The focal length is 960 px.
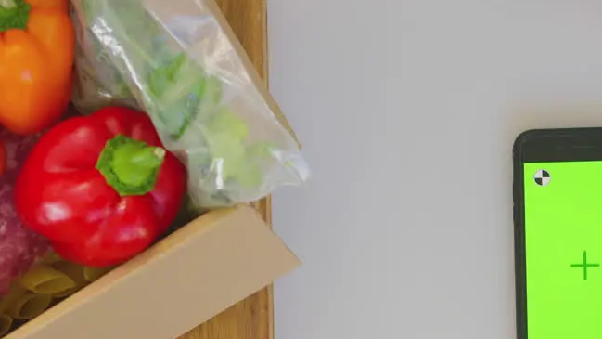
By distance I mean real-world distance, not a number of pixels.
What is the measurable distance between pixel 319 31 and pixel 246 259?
23 cm

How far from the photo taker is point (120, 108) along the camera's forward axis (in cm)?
61

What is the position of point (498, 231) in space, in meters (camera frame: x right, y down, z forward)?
(0.15, 0.05, 0.72)

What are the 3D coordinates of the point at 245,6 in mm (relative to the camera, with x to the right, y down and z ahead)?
(-37, -110, 657)

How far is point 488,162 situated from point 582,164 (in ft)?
0.23

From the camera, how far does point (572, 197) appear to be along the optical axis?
2.38 ft

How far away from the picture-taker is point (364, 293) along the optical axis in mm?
720

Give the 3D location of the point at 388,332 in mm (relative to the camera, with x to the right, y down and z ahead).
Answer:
(66, 123, 721)

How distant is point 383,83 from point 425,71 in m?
0.03

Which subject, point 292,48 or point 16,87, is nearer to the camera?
point 16,87

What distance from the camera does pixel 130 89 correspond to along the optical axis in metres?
0.61

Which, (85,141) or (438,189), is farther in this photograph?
(438,189)

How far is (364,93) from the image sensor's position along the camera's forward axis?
28.2 inches

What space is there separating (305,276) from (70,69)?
0.76ft

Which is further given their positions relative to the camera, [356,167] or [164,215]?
[356,167]

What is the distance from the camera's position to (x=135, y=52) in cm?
59

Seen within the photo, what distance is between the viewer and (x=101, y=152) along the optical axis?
23.0 inches

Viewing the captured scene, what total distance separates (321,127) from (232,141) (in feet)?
0.52

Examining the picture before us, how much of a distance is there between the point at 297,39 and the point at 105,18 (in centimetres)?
17

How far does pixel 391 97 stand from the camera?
718 mm

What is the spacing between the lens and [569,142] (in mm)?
714
